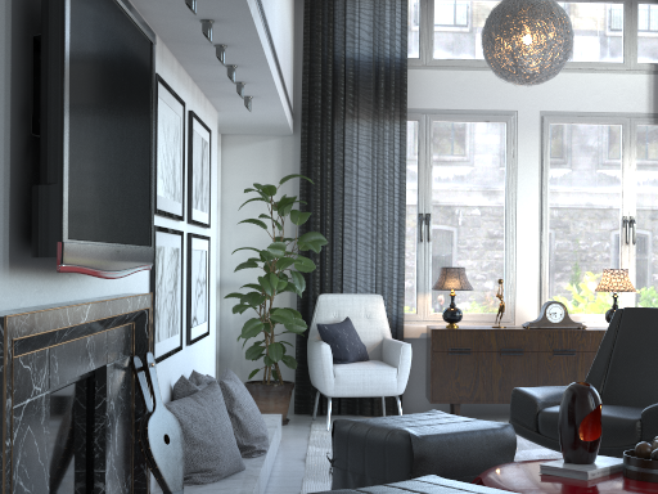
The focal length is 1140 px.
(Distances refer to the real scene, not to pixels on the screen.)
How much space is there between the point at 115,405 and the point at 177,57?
1.92 m

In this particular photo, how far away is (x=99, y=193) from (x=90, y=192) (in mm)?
99

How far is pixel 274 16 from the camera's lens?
5.41 meters

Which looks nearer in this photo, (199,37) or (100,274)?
(100,274)

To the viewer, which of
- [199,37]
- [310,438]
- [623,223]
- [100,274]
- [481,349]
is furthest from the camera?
[623,223]

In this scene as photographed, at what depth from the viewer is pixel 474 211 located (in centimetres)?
781

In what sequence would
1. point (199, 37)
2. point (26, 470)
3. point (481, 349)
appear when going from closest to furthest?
point (26, 470), point (199, 37), point (481, 349)

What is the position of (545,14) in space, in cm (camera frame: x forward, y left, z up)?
(608, -116, 125)

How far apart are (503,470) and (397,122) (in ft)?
13.2

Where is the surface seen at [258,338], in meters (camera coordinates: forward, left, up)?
(7.78, 0.47, -0.62)

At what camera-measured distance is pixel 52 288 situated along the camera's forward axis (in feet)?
9.28

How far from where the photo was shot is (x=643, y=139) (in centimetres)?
781

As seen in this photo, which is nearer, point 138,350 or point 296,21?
point 138,350

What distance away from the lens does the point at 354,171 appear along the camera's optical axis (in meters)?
7.69

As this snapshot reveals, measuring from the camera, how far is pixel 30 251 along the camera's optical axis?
2.63 meters

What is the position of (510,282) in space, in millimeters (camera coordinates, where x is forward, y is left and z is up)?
(7767, -1251, -243)

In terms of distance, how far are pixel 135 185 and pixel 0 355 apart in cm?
118

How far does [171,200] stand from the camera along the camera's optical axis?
470cm

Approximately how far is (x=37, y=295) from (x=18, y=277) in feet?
0.55

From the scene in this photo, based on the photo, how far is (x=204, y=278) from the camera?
5.91 meters

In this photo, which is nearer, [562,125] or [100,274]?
[100,274]

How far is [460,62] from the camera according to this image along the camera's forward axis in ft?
25.6

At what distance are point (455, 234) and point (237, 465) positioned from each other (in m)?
3.49
